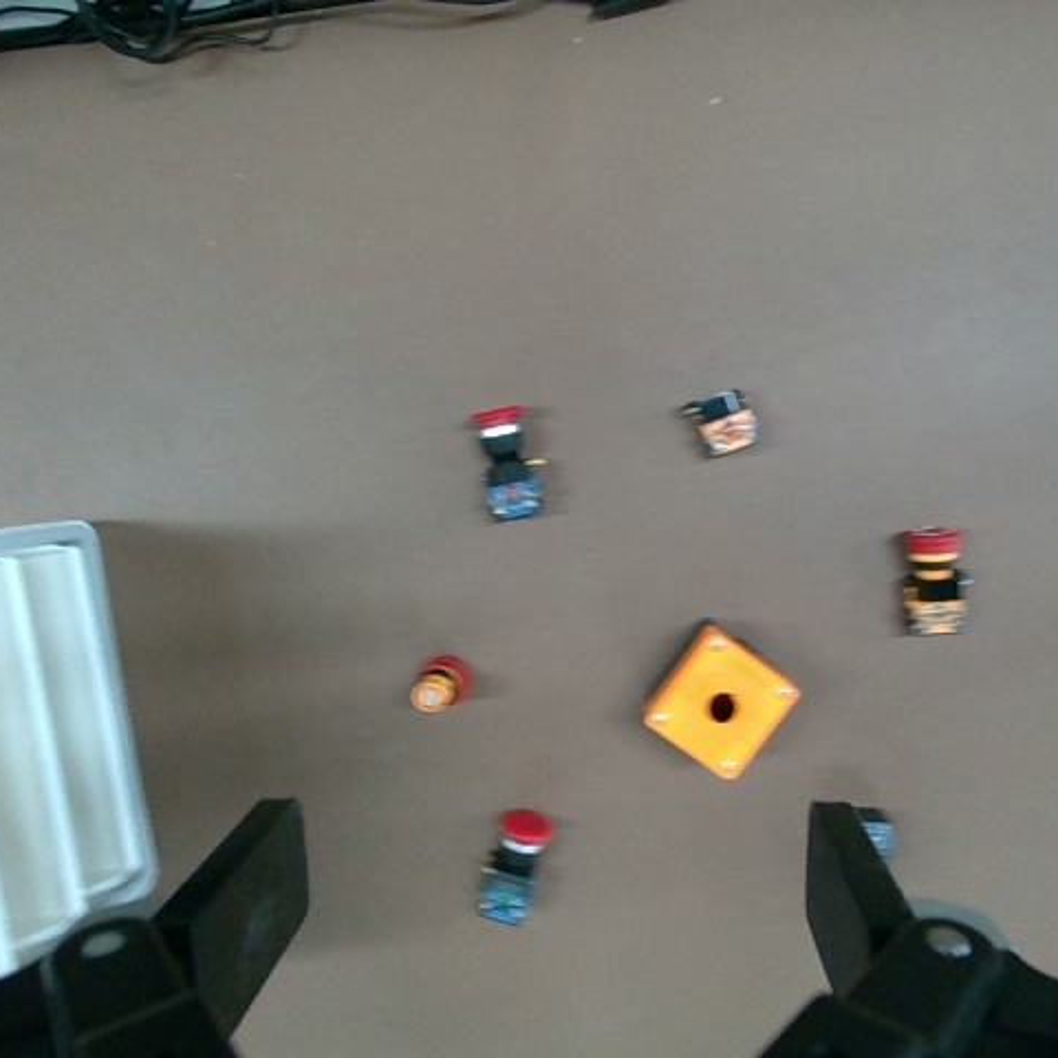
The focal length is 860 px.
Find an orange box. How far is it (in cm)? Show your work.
Position in the image: (721, 699)
Edges: (686, 752), (755, 655)
Size in the image = √((755 − 686)² + (752 − 655)²) = 119 px
True size ≈ 8.2 cm
Distance from the camera = focal length × true size / size in the image = 860 × 8.2 / 119 = 59.3 cm
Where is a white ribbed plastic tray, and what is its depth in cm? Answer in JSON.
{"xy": [31, 805], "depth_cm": 56.0}
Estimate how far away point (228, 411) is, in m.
0.627
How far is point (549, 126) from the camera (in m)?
0.605
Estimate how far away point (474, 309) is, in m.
0.619
